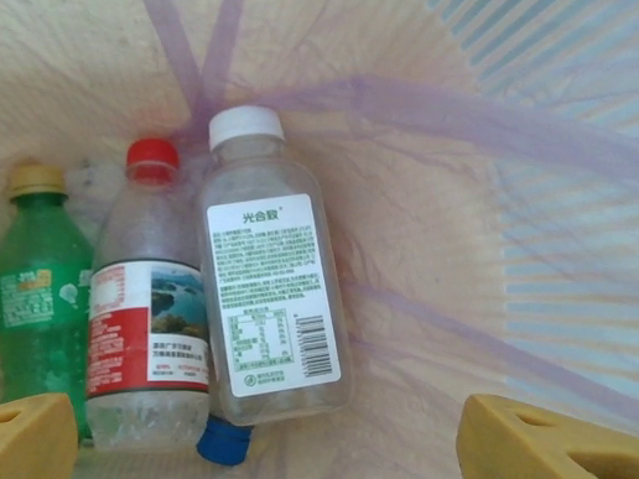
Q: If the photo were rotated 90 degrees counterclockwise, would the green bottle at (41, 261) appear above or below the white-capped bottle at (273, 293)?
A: below
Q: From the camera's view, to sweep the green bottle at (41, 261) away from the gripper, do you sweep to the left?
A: yes
